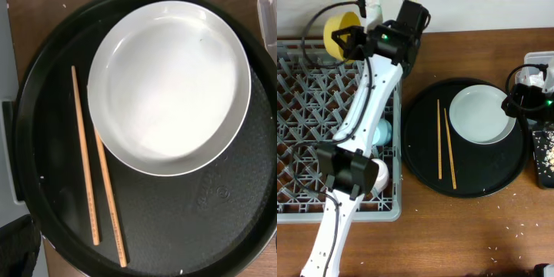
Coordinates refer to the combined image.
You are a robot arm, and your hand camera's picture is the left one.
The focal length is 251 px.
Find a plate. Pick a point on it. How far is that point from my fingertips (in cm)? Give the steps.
Where the fingertips would meet: pixel (156, 229), depth ~ 9.5 cm
Plate: pixel (171, 85), depth ~ 29.0 cm
Forward = object depth - fingertip depth = 29.0 - 9.5 = 19.5 cm
Right of the fingertips ~ 1.6 cm
Down from the fingertips ~ -9.6 cm
Total distance = sqrt(forward**2 + right**2 + down**2) = sqrt(19.5**2 + 1.6**2 + (-9.6)**2) = 21.8 cm
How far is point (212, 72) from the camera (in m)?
0.272
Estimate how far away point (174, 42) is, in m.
0.284
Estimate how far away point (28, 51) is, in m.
0.364
